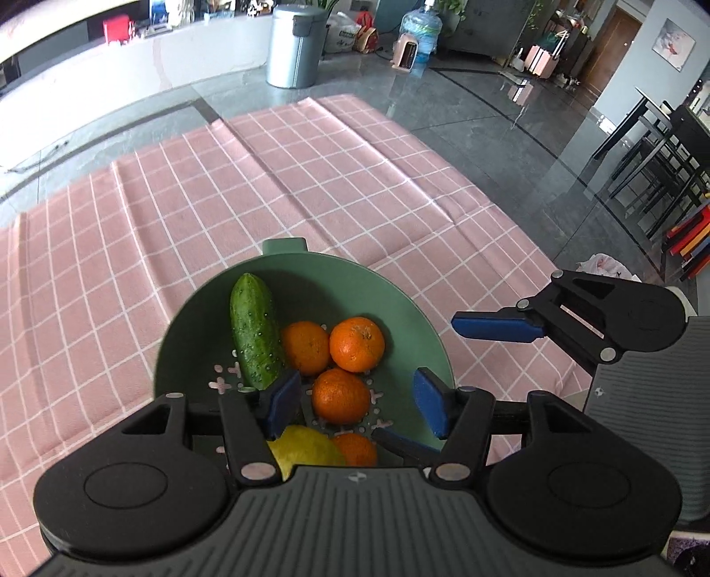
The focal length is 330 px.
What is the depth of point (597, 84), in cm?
346.0
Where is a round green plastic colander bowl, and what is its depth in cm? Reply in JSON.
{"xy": [399, 311], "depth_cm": 24.5}
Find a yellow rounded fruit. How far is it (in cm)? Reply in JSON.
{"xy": [305, 451], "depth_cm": 16.0}
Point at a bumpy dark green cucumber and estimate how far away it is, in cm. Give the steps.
Position in the image: (256, 330)
Edge pixels: (232, 336), (279, 326)
Apparent span = sqrt((279 - 232)^2 + (336 - 326)^2) = 48 px
Actual span ≈ 3.3 cm
Depth = focal length * actual span / apparent span = 330 * 3.3 / 48 = 22.7 cm
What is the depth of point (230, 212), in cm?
34.2
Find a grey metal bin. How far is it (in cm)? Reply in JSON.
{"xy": [294, 46], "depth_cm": 109.8}
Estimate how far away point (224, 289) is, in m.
0.219
